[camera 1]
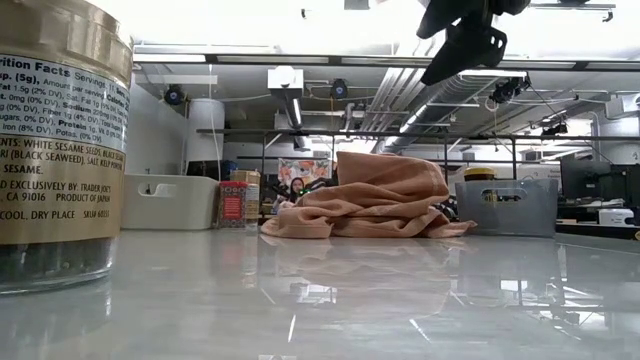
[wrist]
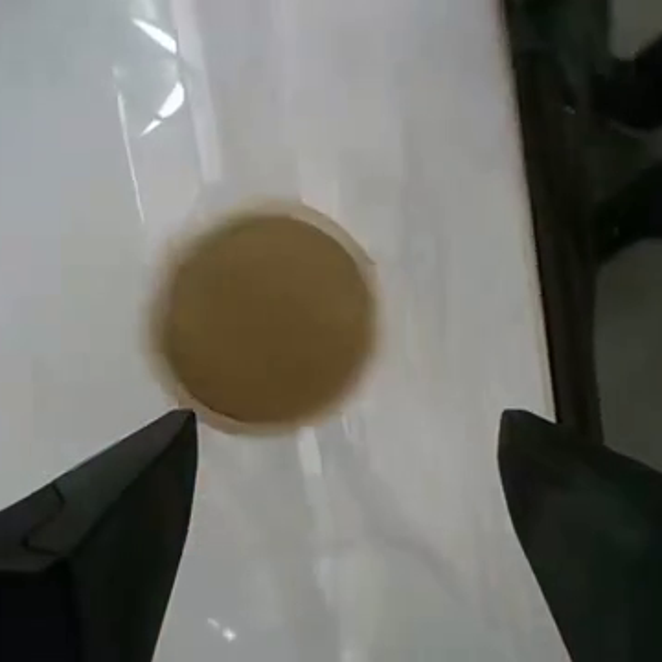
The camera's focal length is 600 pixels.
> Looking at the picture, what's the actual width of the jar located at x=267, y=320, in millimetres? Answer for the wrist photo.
About 56 mm
